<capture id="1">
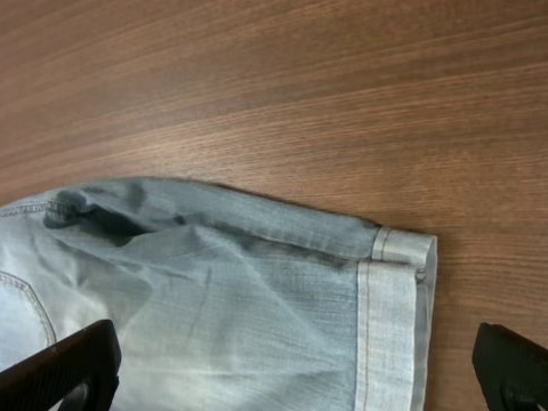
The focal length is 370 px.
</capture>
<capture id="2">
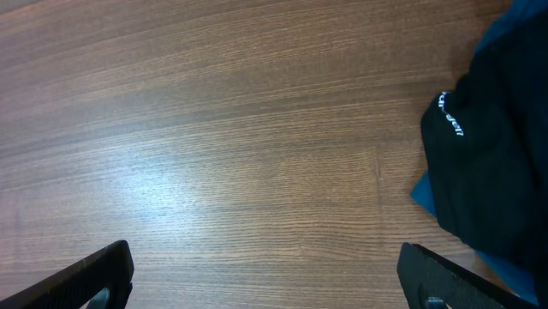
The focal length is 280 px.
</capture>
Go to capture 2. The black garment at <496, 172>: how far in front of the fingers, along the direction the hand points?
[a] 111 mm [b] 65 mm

a

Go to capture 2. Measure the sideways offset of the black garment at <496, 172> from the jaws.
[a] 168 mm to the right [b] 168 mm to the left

a

